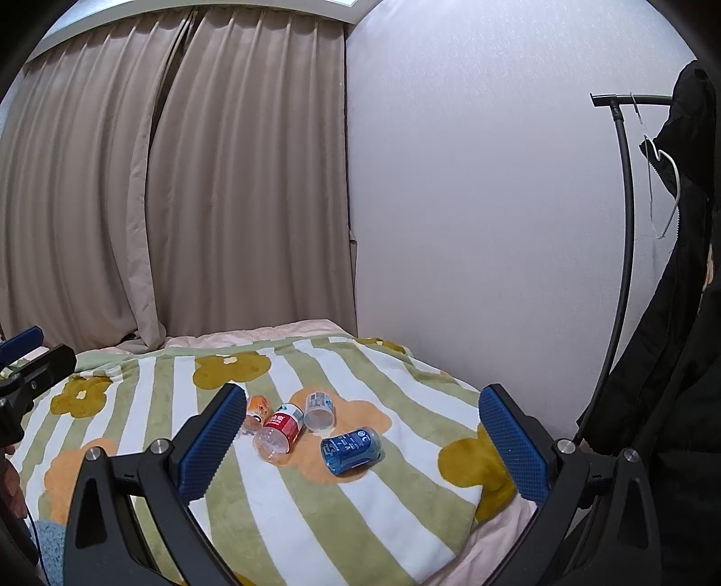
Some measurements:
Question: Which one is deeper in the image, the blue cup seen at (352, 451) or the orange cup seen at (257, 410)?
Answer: the orange cup

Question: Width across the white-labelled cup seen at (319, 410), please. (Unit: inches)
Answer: 2.3 inches

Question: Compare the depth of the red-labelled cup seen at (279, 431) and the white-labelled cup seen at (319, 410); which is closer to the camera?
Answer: the red-labelled cup

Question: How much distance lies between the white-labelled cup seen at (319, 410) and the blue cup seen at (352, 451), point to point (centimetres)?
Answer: 13.4 centimetres

